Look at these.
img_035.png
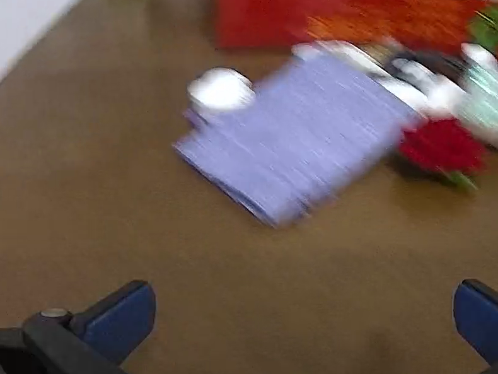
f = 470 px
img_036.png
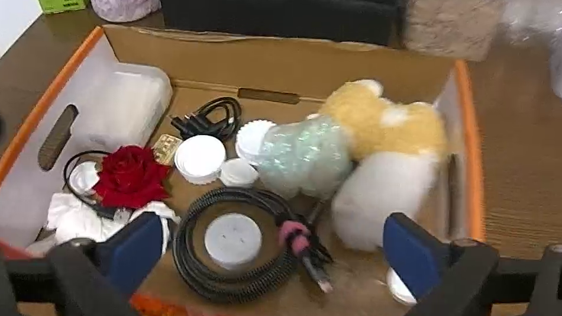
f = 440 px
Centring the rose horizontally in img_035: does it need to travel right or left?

left

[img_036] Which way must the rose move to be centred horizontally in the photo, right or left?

right

